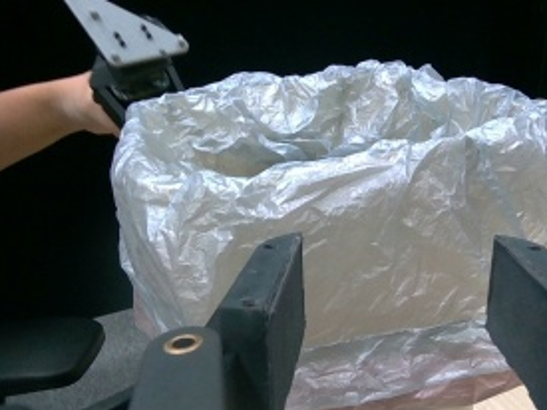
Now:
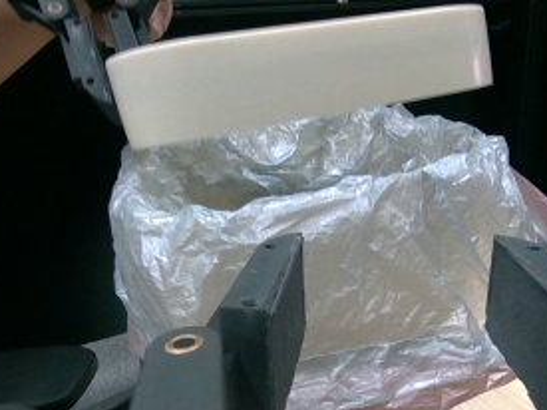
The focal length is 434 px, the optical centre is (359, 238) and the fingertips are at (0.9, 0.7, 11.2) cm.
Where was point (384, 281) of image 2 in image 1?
[419, 261]
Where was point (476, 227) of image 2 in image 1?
[522, 202]
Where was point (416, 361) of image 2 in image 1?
[448, 348]
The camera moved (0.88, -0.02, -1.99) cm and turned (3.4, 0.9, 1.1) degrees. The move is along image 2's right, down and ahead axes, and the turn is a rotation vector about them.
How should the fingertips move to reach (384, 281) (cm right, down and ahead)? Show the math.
Same point in image 1: (419, 261)
Lens distortion: small
Without the rotation = (419, 261) rotated by (-3.4, -0.9, -1.1) degrees = (413, 286)
Parallax in x = 413 - 384 = 29 px
Pixels from centre = 413 - 359 = 54 px
Depth = (focal length * move right - pixels from centre * move ahead) / parallax = (434 * 0.88 - 54 * (-1.99)) / 29 = (381.92 - (-107.46)) / 29 = 489.38 / 29 = 16.9 cm
Right of the camera = (x - centre x) * depth / focal length = (384 - 359) * 16.9 / 434 = 1.0 cm
Down from the camera = (y - centre y) * depth / focal length = (281 - 238) * 16.9 / 434 = 1.7 cm
From the fingertips = (right, down, depth) - fingertips = (1.0, 1.7, 16.9) - (0.9, 0.7, 11.2) = (0.1, 1.0, 5.7) cm
Between the fingers? no
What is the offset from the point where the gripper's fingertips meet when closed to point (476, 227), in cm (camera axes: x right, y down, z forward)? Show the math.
Same point in image 1: (522, 202)
Lens distortion: small
Without the rotation = (522, 202) rotated by (-3.4, -0.9, -1.1) degrees = (513, 225)
Parallax in x = 513 - 476 = 37 px
Pixels from centre = 513 - 359 = 154 px
Depth = (focal length * move right - pixels from centre * move ahead) / parallax = (434 * 0.88 - 154 * (-1.99)) / 37 = (381.92 - (-306.46)) / 37 = 688.38 / 37 = 18.6 cm
Right of the camera = (x - centre x) * depth / focal length = (476 - 359) * 18.6 / 434 = 5.0 cm
Down from the camera = (y - centre y) * depth / focal length = (227 - 238) * 18.6 / 434 = -0.5 cm
From the fingertips = (right, down, depth) - fingertips = (5.0, -0.5, 18.6) - (0.9, 0.7, 11.2) = (4.1, -1.2, 7.4) cm
Between the fingers? no
